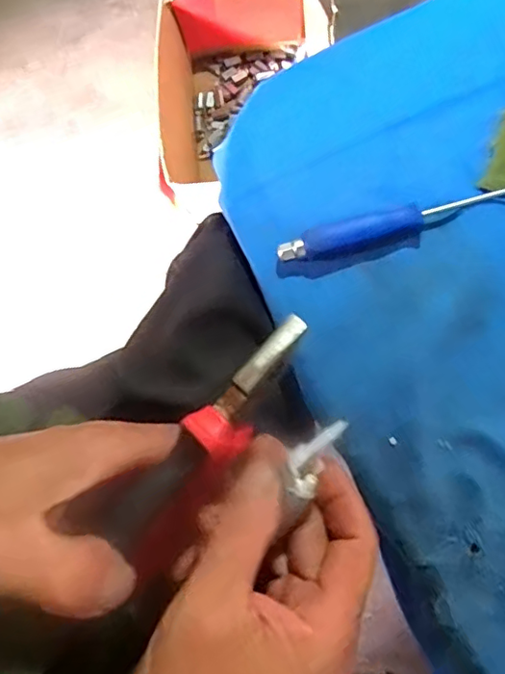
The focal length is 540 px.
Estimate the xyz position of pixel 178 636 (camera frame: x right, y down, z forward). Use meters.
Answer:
(-0.025, 0.111, 0.238)

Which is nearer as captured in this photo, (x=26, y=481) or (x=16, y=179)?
(x=26, y=481)

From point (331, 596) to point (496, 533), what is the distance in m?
0.11

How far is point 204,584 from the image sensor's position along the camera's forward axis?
9.61 inches

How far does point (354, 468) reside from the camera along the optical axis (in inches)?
12.37

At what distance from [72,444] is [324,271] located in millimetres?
162

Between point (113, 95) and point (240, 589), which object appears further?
point (113, 95)

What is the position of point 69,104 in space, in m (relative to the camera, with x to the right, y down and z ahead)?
(-0.382, -0.499, 1.163)

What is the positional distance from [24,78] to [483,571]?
1.24 meters

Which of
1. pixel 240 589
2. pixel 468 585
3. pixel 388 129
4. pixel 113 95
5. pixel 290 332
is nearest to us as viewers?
pixel 240 589

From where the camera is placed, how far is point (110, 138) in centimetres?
113.9

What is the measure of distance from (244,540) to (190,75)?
98.7 centimetres

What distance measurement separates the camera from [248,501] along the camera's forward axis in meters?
0.26

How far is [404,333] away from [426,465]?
74mm

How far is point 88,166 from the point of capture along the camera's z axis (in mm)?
1181

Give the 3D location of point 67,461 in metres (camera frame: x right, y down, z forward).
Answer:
(-0.080, 0.053, 0.275)

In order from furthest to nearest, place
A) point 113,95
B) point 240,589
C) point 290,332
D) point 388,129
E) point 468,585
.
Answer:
point 113,95 → point 388,129 → point 468,585 → point 290,332 → point 240,589

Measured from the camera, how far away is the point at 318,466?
0.857 ft

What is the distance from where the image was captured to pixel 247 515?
0.26m

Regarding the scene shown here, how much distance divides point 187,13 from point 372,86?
0.74 meters

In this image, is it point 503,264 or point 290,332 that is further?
point 503,264

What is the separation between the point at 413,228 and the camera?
0.33m

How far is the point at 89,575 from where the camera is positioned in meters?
0.24
